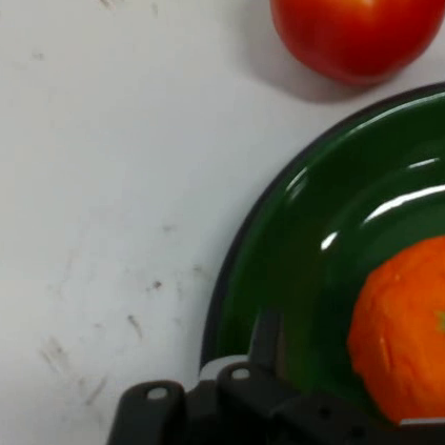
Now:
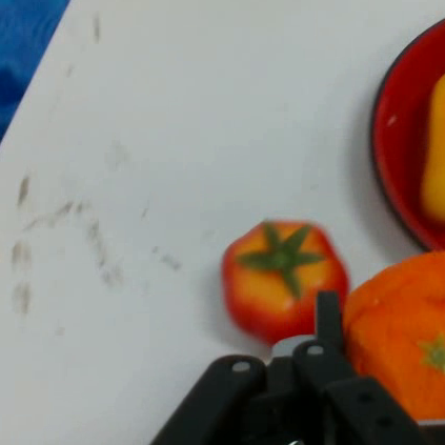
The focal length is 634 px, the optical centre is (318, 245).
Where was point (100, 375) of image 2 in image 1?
[94, 110]
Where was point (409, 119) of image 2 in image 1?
out of view
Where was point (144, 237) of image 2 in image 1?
out of view
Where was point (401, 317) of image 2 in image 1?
moved
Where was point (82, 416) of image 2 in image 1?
[71, 157]
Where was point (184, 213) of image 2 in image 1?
out of view
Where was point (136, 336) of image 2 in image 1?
[141, 67]
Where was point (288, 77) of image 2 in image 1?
out of view
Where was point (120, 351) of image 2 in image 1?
[120, 84]
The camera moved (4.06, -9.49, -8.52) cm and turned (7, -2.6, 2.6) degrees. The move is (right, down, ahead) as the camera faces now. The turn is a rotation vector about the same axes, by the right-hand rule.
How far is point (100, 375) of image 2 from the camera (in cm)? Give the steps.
In image 1: (94, 110)
Lens distortion: small
Without the rotation = (94, 110) rotated by (-7, 2.6, -2.6) degrees = (125, 200)
Shift in y = 200 - 375 = -175 px
Pixels from centre = 200 - 245 = -45 px
Depth = (focal length × move down - pixels from centre × move ahead) / shift = (634 × (-9.49) - (-45) × (-8.52)) / (-175) = (-6016.66 - 383.4) / (-175) = -6400.06 / (-175) = 36.6 cm
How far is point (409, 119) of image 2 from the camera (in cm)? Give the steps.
In image 1: out of view, so can't triangulate
Depth by eye ≈ 44.2 cm
